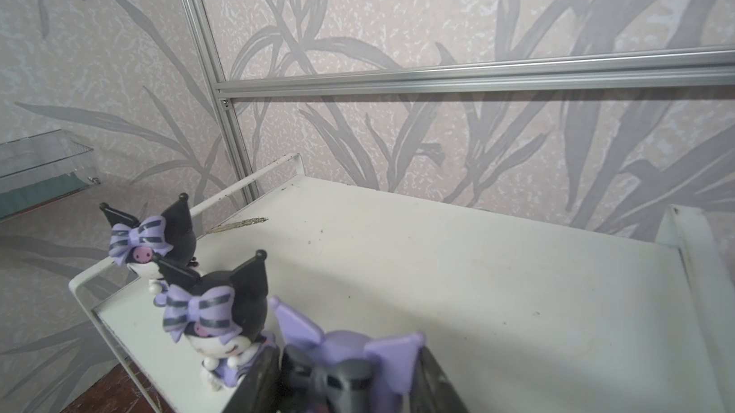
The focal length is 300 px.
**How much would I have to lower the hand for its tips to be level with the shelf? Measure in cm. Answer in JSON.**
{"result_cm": 4.3}

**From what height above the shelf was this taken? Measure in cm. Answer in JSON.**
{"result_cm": 12.9}

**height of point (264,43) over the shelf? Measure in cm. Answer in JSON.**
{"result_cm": 12.2}

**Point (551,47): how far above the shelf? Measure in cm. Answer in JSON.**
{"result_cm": 6.9}

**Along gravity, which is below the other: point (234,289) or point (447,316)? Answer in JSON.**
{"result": "point (447,316)"}

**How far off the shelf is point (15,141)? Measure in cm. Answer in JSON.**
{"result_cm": 5.8}

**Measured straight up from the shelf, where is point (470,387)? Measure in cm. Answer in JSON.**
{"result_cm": 0.0}

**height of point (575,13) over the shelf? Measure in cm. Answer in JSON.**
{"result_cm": 10.0}

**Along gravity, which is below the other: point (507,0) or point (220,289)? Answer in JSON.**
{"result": "point (220,289)"}

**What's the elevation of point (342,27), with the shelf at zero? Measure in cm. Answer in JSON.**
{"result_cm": 12.6}

